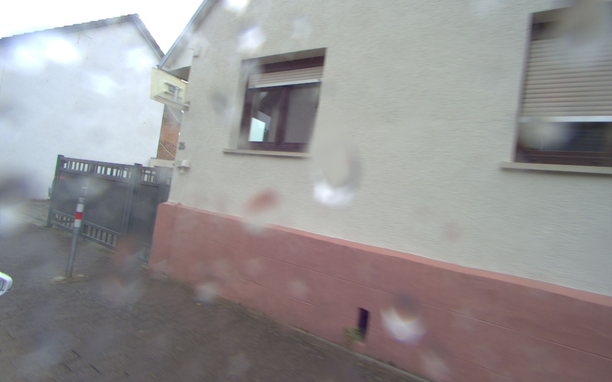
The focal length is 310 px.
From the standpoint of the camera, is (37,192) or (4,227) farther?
(37,192)

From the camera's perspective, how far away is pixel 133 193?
580 cm

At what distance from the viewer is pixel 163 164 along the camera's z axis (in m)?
16.1

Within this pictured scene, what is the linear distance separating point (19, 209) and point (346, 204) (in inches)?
461

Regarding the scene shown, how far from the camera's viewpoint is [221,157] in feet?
15.5

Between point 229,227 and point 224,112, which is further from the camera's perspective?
point 224,112

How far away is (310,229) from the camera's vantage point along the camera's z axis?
375cm

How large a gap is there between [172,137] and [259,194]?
17785 millimetres

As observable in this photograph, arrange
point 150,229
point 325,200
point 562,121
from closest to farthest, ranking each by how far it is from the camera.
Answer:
point 562,121, point 325,200, point 150,229

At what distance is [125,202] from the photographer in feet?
19.5

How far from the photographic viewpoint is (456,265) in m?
2.90

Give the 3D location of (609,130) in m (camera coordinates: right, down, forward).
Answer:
(2.46, -0.54, 2.56)

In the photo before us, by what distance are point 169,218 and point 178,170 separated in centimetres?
1138

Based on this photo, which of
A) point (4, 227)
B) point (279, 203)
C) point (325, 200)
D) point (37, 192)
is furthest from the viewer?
point (37, 192)

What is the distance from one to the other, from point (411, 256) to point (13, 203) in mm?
15608

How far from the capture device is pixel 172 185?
11.0 m

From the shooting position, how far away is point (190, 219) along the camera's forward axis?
4.80 metres

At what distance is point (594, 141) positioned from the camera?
16.9 feet

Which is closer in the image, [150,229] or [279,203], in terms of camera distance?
[279,203]

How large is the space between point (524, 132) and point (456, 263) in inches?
51.9

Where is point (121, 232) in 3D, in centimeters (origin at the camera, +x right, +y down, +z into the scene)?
(-347, 60, 586)

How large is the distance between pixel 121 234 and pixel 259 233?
3.52m

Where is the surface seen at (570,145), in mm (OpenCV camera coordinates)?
(4417, -872, 5274)
